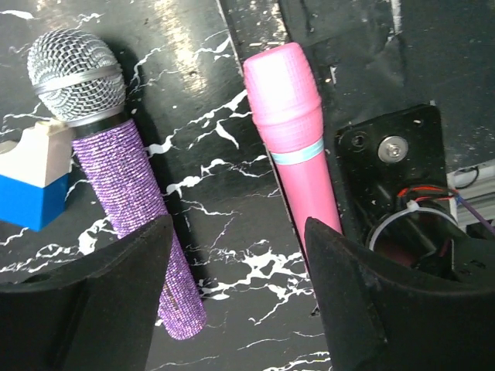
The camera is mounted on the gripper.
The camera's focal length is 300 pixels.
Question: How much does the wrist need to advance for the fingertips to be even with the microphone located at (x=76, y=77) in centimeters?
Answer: roughly 6.8 centimeters

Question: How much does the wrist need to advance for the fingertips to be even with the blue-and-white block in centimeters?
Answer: roughly 5.8 centimeters

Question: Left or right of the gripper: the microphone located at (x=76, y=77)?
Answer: left

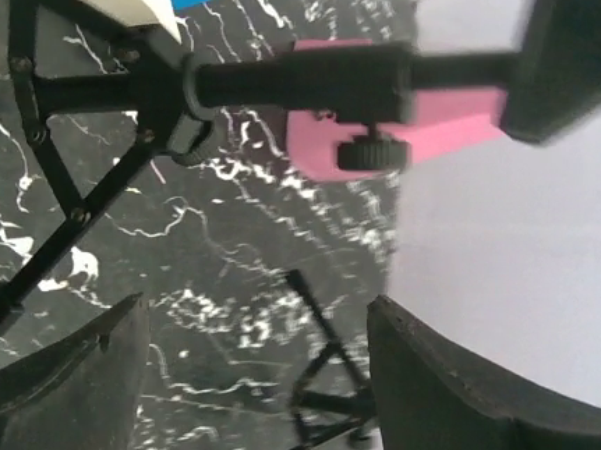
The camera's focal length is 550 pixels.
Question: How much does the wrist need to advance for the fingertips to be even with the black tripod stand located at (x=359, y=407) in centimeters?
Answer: roughly 8.6 centimeters

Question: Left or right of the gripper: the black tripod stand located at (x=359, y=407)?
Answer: right

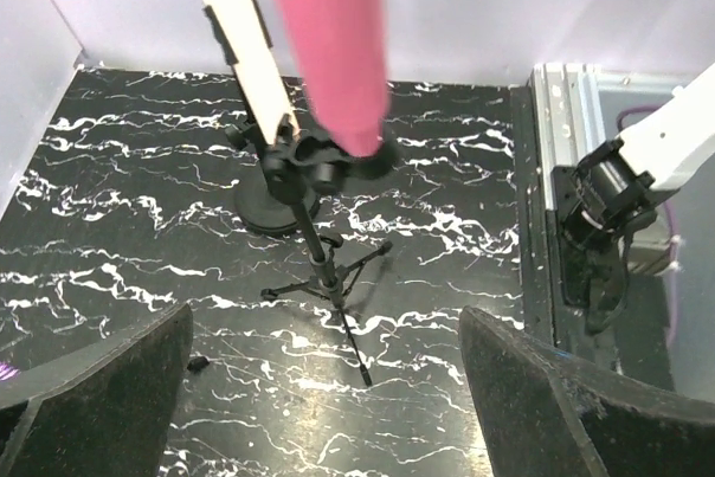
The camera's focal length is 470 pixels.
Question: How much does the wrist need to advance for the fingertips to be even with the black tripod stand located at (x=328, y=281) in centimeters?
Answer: roughly 21.7 centimeters

